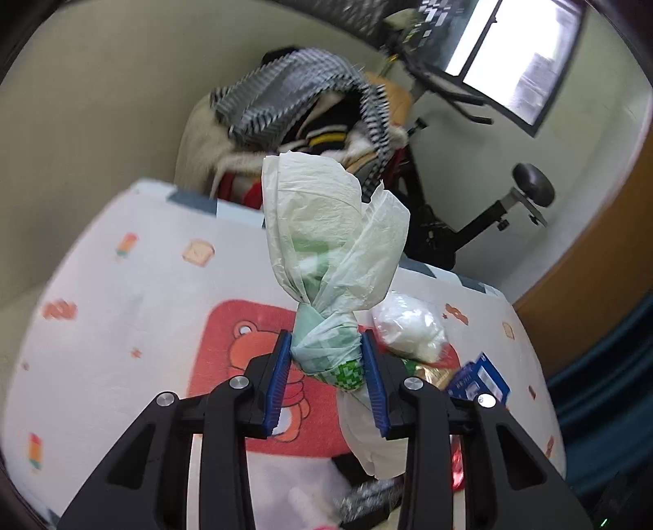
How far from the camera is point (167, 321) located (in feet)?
0.806

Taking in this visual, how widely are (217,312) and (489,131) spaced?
50.23 inches

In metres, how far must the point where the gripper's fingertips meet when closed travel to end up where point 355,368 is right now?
0.030

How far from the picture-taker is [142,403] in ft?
0.573

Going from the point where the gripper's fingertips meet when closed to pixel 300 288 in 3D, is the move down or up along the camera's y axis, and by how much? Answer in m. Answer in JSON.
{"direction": "up", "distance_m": 0.027}

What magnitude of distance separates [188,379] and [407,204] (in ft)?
3.210

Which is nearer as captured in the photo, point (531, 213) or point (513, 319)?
point (513, 319)

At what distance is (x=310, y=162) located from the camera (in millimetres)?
127

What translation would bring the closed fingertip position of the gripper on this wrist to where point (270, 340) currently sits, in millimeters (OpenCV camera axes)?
(-63, 47, 153)

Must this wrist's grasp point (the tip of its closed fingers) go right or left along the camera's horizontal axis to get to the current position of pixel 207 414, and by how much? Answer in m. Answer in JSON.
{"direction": "left", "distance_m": 0.034}

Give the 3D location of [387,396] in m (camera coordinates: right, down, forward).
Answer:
(0.020, 0.040, 0.072)

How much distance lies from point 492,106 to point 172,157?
143.8 cm

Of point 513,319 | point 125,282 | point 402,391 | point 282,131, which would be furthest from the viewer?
point 282,131

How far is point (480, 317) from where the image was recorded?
0.460 meters

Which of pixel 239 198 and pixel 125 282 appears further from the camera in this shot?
pixel 239 198

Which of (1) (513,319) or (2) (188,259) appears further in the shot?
(1) (513,319)

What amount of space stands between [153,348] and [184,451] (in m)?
0.221

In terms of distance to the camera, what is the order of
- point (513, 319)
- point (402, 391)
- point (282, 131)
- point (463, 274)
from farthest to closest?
point (463, 274) → point (282, 131) → point (513, 319) → point (402, 391)

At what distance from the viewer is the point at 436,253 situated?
3.091 ft

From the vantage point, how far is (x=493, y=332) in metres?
0.441

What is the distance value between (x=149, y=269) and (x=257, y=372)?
285mm

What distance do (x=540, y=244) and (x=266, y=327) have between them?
48.00 inches

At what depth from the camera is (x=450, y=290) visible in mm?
483

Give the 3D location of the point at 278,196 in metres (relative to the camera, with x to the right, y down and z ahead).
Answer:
(-0.023, -0.036, 0.117)

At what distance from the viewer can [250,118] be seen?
577 mm

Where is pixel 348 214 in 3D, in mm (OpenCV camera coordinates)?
(12, -29, 124)

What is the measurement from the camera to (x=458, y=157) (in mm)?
1012
